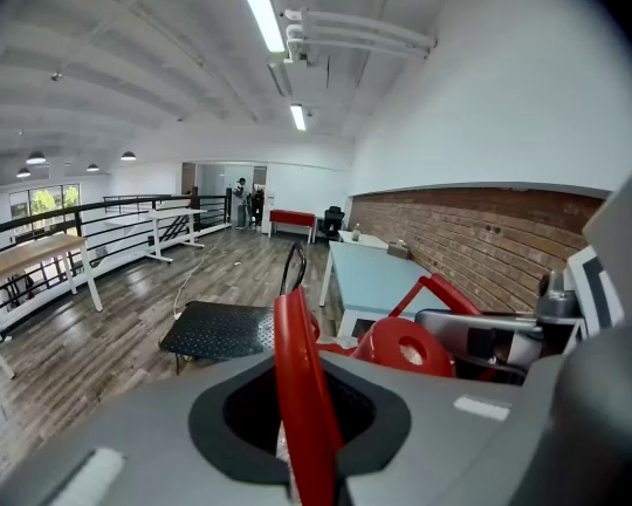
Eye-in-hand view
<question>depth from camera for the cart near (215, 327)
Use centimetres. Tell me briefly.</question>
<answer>Looking through the camera, the cart near (215, 327) is about 110.9 cm away.</answer>
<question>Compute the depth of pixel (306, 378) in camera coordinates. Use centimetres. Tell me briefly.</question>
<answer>The camera sees pixel (306, 378) at a depth of 6.9 cm.</answer>
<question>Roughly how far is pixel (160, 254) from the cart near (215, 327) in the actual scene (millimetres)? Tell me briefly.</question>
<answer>Taking depth into account, pixel (160, 254) and the cart near (215, 327) are 2352 mm apart.</answer>
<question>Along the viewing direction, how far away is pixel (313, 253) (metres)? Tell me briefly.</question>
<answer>In camera coordinates, pixel (313, 253) has a depth of 3.867 m.</answer>
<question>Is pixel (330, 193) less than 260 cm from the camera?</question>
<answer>No.</answer>
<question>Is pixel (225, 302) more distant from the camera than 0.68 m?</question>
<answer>Yes.</answer>
